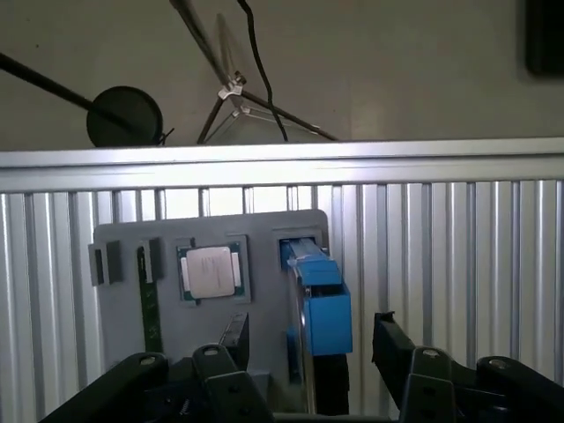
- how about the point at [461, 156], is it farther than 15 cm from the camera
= Yep.
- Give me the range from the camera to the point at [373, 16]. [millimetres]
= 1122
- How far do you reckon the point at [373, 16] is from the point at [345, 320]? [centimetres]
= 122.2
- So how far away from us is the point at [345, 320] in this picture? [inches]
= 6.1
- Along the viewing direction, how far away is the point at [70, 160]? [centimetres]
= 30.7
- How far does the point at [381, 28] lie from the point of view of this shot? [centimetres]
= 112.3
